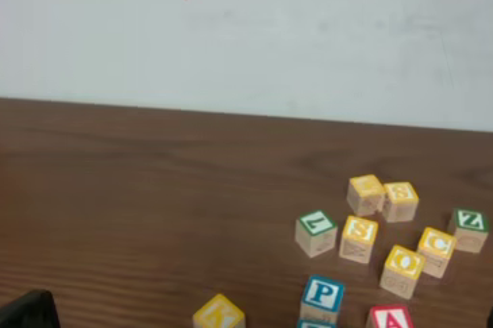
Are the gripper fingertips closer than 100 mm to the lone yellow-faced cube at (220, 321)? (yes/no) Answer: No.
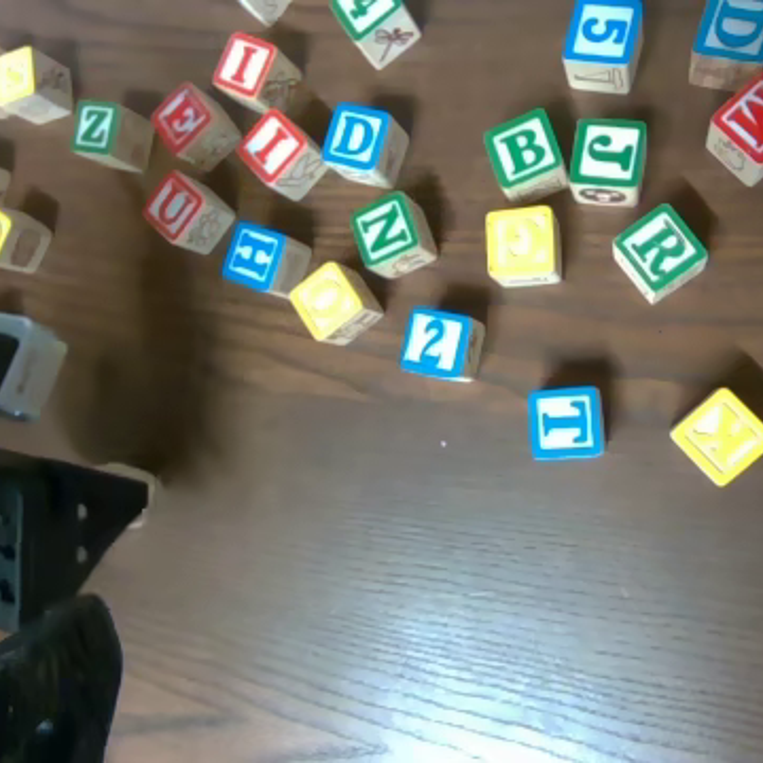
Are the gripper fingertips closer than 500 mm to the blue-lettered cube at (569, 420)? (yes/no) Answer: Yes.
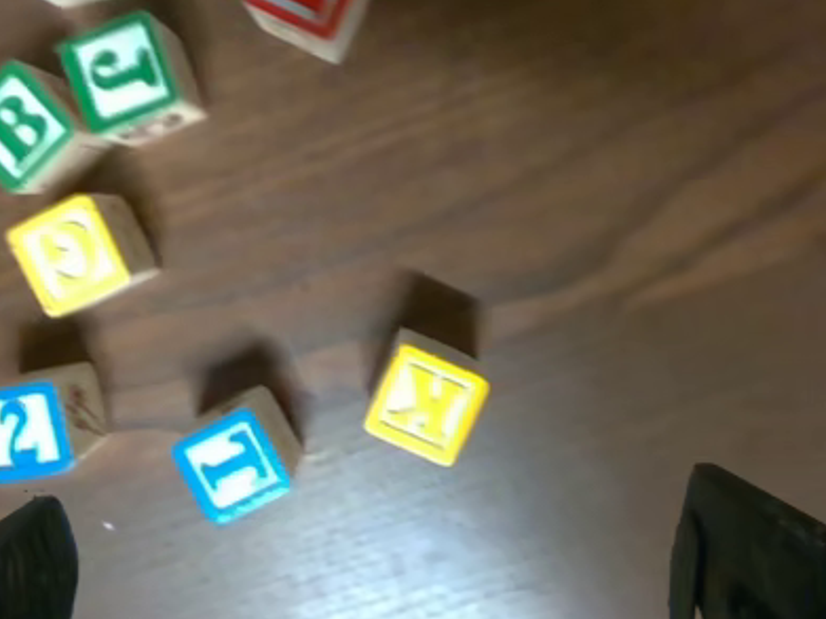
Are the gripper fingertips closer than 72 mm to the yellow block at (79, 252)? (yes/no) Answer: No.
